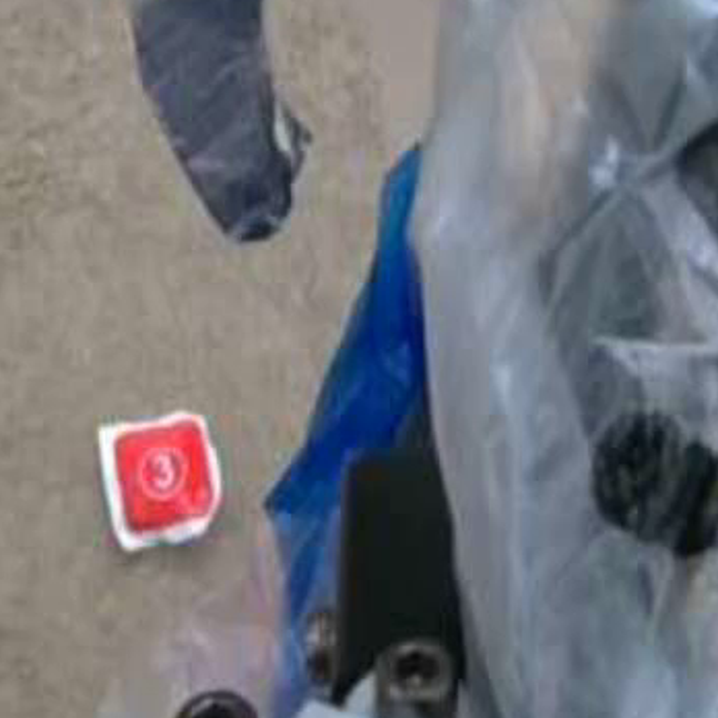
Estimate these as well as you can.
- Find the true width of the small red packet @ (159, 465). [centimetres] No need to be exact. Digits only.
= 5
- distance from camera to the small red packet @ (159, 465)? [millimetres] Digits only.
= 437
